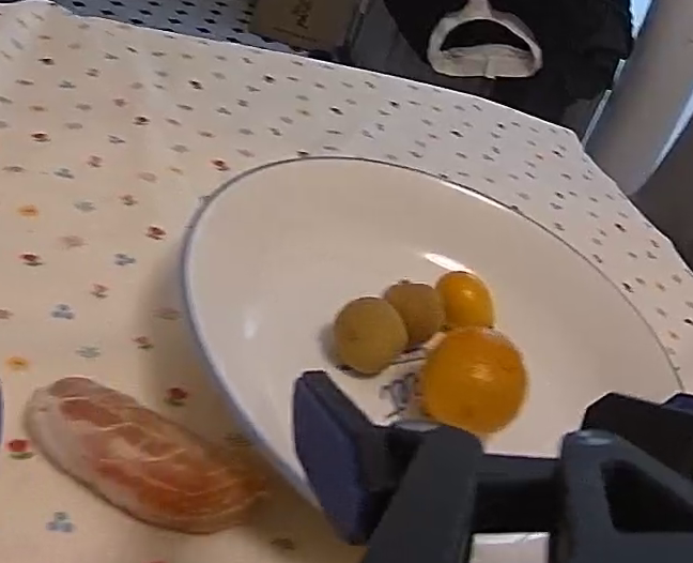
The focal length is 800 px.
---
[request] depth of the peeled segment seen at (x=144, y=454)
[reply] 0.211 meters.
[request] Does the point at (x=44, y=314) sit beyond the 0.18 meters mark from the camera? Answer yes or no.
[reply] Yes.
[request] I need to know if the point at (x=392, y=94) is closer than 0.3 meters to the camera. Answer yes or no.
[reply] No.
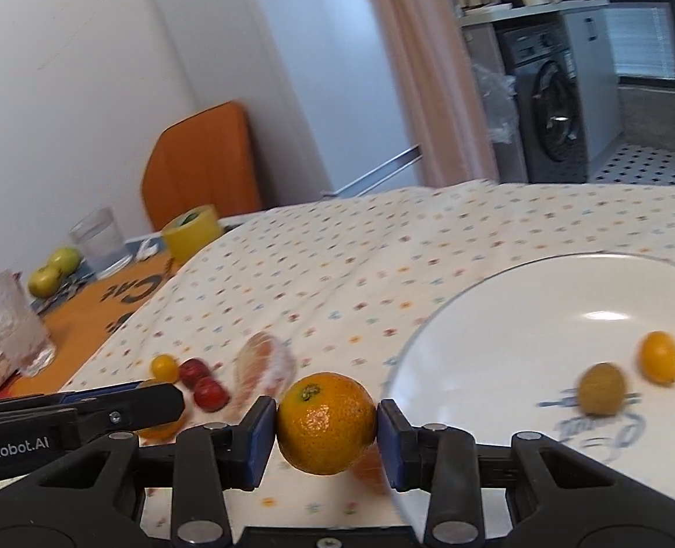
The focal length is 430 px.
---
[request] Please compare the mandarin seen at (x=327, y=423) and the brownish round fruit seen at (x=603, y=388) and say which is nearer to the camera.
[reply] The mandarin.
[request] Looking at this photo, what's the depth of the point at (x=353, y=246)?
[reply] 0.430 meters.
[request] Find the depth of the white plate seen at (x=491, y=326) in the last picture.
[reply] 0.234 meters.
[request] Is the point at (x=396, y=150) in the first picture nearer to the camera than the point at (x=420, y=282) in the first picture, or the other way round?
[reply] The point at (x=420, y=282) in the first picture.
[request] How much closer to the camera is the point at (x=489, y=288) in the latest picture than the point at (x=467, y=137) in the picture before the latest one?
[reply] 0.275 meters.
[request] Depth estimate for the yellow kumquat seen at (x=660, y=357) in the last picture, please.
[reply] 0.169 meters.
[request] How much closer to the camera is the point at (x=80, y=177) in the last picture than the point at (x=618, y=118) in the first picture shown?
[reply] 0.209 meters.
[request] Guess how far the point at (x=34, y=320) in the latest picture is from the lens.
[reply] 0.449 meters.
